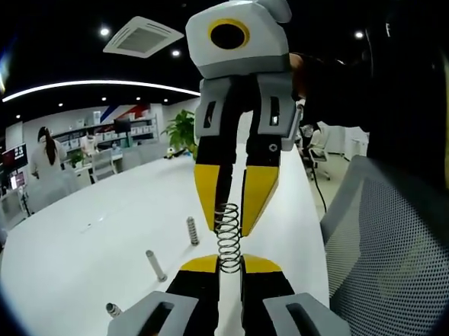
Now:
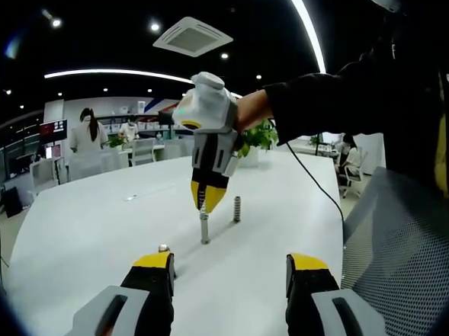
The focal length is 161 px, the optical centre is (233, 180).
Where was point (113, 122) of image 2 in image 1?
[72, 137]
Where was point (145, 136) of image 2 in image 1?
[104, 147]
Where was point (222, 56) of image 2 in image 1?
[173, 53]
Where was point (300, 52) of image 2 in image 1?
hidden
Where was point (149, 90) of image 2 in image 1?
[103, 98]
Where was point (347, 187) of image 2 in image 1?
[313, 169]
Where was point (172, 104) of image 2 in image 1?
[128, 109]
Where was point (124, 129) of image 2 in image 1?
[83, 143]
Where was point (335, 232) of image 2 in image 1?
[313, 235]
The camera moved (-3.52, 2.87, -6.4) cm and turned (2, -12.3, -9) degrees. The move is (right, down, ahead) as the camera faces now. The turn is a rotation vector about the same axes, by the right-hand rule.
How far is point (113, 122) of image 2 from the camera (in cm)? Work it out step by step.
Match in image 1: (72, 137)
Lens distortion: too large to triangulate
Depth by eye ~ 394.9 cm
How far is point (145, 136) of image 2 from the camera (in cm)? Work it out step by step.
Match in image 1: (104, 147)
Lens distortion: too large to triangulate
Depth by eye ~ 510.8 cm
